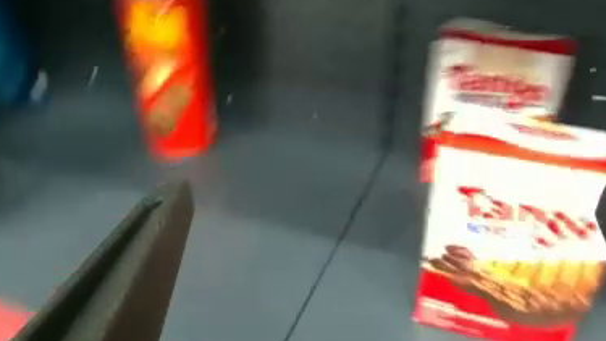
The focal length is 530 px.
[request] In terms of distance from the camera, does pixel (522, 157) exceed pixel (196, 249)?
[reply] no
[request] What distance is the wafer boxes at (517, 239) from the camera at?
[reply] 272 mm
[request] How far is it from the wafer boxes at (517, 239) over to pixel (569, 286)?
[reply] 42 mm
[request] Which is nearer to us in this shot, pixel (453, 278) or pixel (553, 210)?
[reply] pixel (553, 210)
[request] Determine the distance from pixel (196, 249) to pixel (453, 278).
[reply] 197 mm
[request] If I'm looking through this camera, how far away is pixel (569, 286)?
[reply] 274 mm
